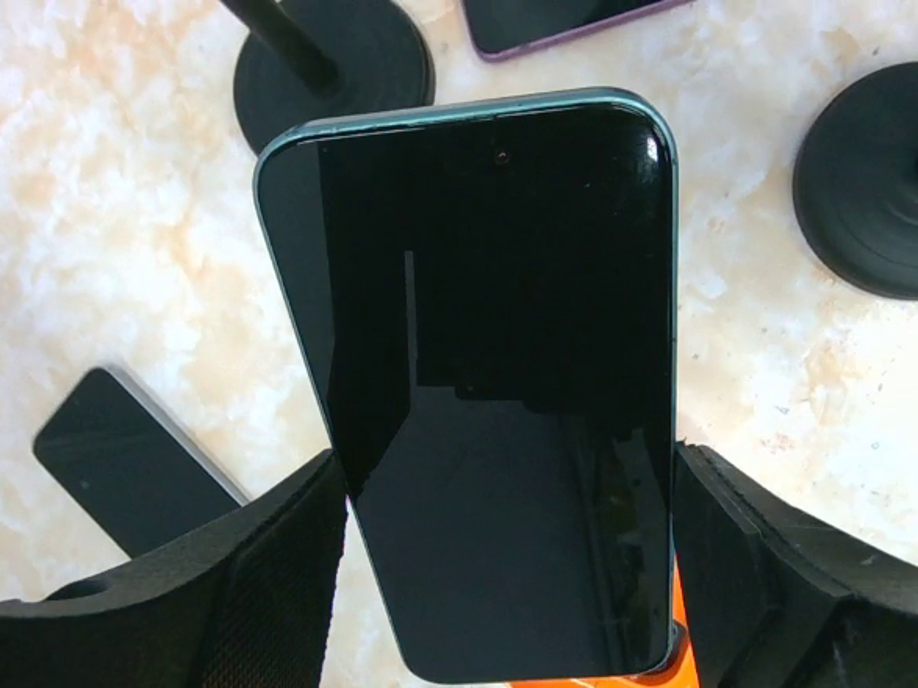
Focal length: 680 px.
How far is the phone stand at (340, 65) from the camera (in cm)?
37.9
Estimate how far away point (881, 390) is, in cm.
32.7
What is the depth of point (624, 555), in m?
0.15
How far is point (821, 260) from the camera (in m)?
0.33
